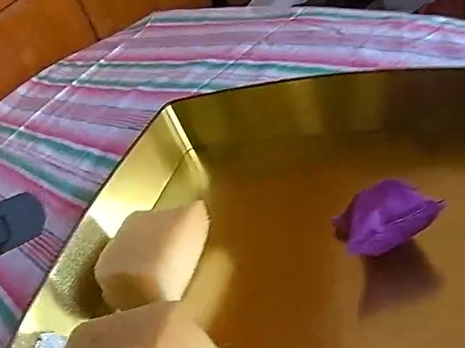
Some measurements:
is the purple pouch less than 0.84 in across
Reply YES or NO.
NO
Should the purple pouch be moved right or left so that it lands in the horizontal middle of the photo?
left
